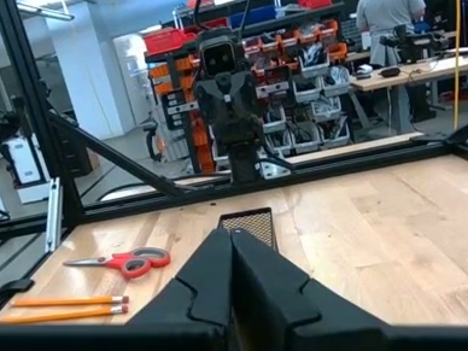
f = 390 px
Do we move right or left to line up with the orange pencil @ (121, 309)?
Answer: left
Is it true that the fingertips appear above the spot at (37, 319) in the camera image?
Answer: Yes.
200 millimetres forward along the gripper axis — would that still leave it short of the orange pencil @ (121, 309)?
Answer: Yes.
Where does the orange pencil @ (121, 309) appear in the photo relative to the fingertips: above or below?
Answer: Below.
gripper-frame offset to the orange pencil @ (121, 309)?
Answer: Left by 92 millimetres, down by 251 millimetres, forward by 277 millimetres.
